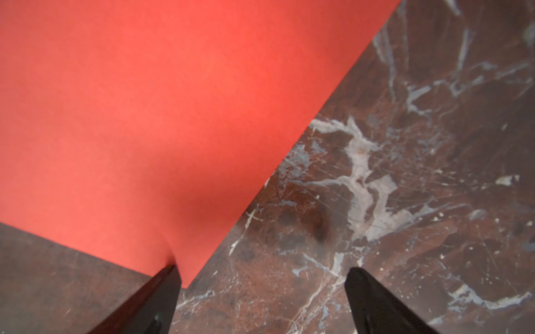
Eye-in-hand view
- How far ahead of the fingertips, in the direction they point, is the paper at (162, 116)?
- 0.007 metres
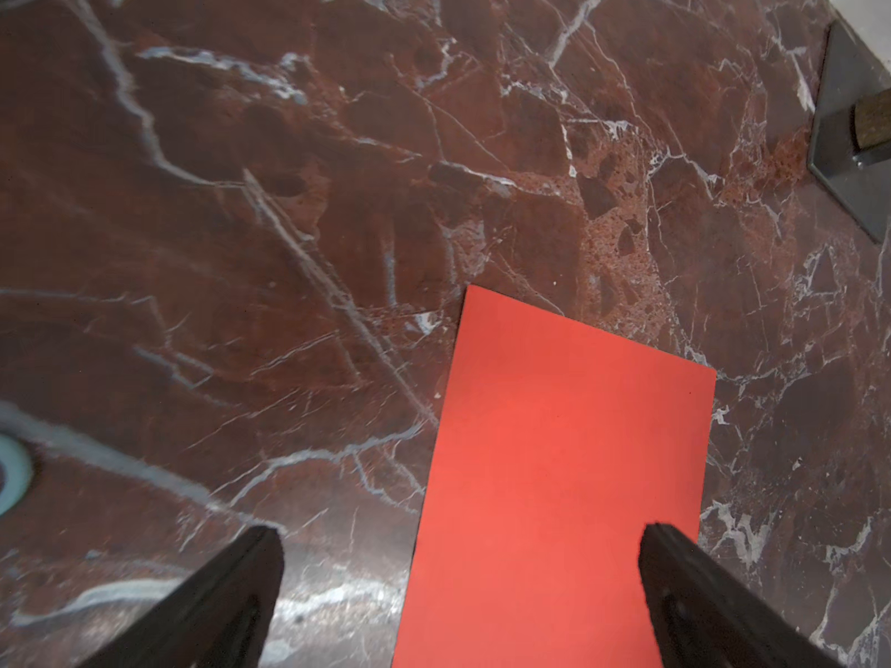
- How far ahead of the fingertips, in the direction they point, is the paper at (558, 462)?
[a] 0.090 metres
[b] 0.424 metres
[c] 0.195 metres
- [a]
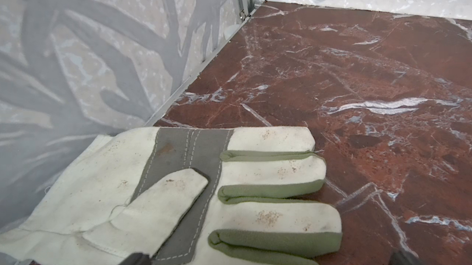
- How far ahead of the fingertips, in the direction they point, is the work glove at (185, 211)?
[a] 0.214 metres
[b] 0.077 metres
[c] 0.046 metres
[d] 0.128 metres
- [b]
